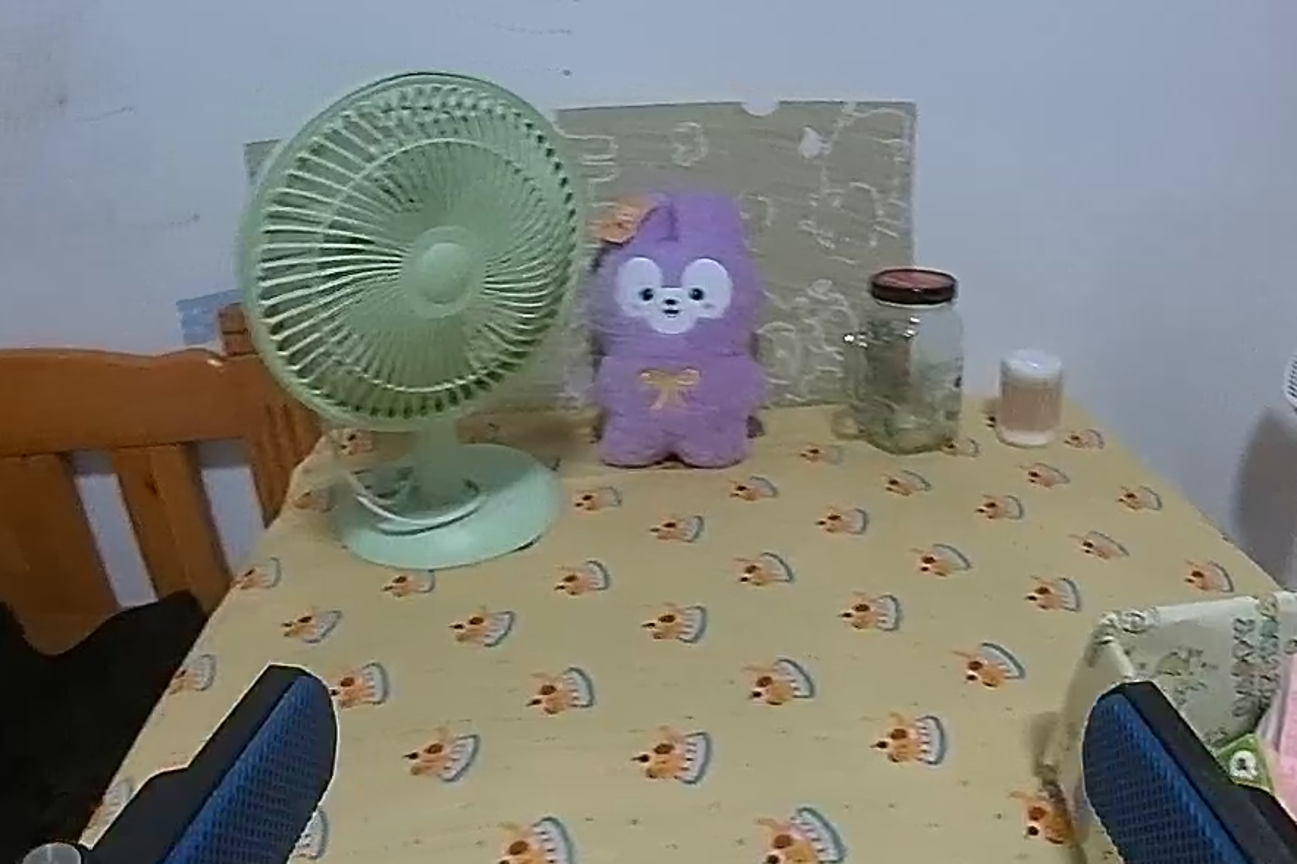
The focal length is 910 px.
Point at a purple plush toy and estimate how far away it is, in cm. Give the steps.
Position in the image: (676, 338)
Edge pixels: (679, 194), (679, 463)
Apparent span = 463 - 194 = 269 px
Actual span ~ 22.3 cm
Distance from the camera = focal length * actual span / apparent span = 910 * 22.3 / 269 = 75.4 cm
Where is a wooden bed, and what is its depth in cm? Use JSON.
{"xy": [5, 478], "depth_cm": 75.0}
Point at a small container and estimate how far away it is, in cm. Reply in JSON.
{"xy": [1033, 397], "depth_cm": 72.7}
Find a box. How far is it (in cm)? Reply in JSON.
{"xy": [1209, 669], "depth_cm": 34.7}
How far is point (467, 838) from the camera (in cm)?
36.9
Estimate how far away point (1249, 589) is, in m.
0.512
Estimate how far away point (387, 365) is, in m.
0.497
